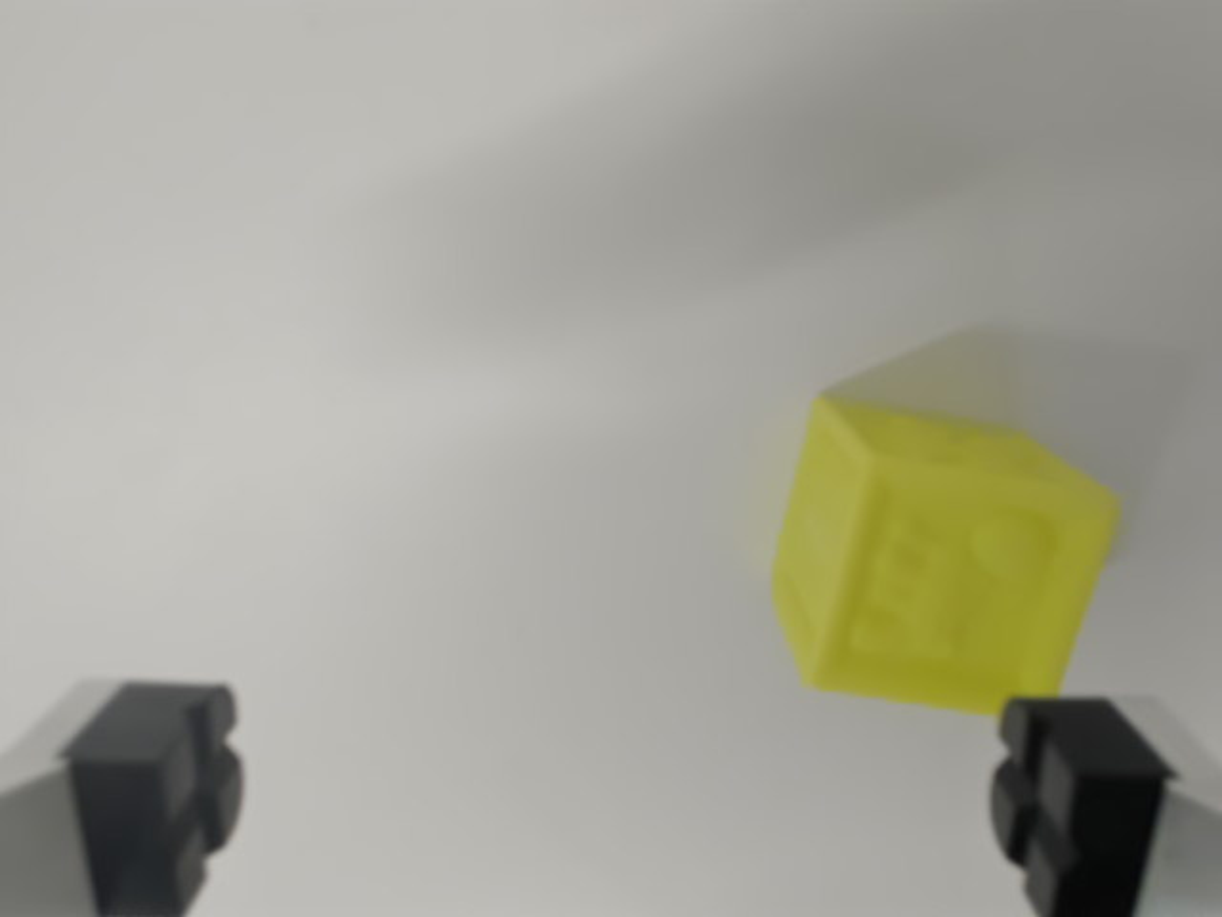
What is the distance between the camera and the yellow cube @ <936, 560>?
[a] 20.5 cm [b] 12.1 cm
a

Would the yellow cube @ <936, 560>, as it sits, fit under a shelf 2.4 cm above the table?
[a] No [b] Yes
a

